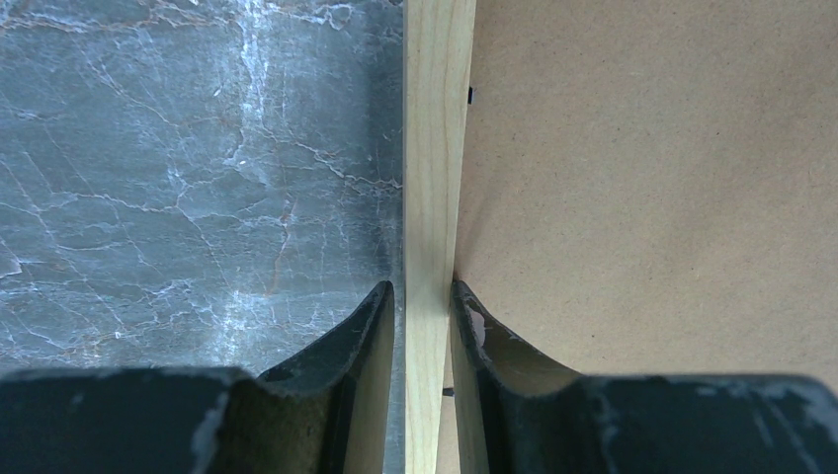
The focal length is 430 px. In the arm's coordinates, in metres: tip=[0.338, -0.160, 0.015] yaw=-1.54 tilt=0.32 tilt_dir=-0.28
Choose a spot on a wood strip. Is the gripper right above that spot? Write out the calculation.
Wood strip: at (426, 321)
Going straight down, the gripper lands at: (420, 291)
Offset right in the image ~ 0.002 m
Offset up in the image ~ -0.013 m
Image right, in the arm's axes = (cos(yaw), sin(yaw)) = (cos(-1.54), sin(-1.54)) = (0.031, -1.000)
Image up, in the arm's axes = (-sin(yaw), cos(yaw)) = (1.000, 0.031)
Move = offset right * image right + offset up * image up = 0.002 * (0.031, -1.000) + (-0.013) * (1.000, 0.031) = (-0.013, -0.002) m
Goal = tip + move = (0.338, -0.160) + (-0.013, -0.002) = (0.325, -0.162) m
Distance to move = sqrt((-0.013)**2 + (-0.002)**2) = 0.013 m
Lined up (within 0.02 m)? 0.013 < 0.02, so yes
